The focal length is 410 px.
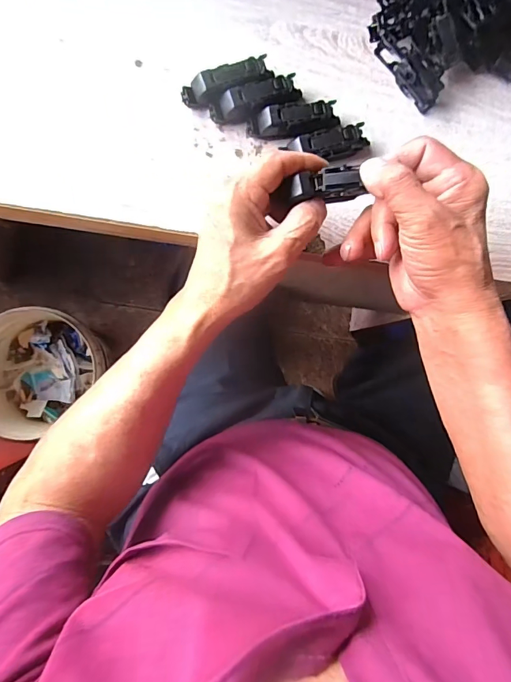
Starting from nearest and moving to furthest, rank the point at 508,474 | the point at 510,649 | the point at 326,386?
the point at 510,649 → the point at 508,474 → the point at 326,386

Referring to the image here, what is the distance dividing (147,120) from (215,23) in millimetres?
106

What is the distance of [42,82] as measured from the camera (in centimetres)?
34.7

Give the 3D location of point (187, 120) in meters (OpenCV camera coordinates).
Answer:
(-0.058, -0.189, 0.355)

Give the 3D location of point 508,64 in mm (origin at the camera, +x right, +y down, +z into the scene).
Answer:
(231, -252, 378)

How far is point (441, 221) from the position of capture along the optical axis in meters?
0.256

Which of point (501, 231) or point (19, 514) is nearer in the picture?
point (19, 514)

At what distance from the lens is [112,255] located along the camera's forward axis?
111.8cm

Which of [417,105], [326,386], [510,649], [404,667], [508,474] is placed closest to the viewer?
[404,667]

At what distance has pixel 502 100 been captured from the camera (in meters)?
0.386

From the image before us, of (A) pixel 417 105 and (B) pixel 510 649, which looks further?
(A) pixel 417 105

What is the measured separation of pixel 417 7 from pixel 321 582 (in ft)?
1.470

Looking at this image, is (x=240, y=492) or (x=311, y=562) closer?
(x=311, y=562)

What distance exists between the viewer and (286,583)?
9.00 inches

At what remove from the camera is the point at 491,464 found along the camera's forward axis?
287 mm

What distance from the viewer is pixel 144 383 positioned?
307mm

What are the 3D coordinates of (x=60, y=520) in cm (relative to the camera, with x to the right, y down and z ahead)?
(-14.3, 13.2, 30.5)

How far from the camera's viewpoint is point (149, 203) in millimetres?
347

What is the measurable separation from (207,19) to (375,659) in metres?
0.466

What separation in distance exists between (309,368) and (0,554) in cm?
88.1

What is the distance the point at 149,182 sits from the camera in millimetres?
348

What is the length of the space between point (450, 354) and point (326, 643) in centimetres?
19.4

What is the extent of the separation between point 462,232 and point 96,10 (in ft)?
1.143
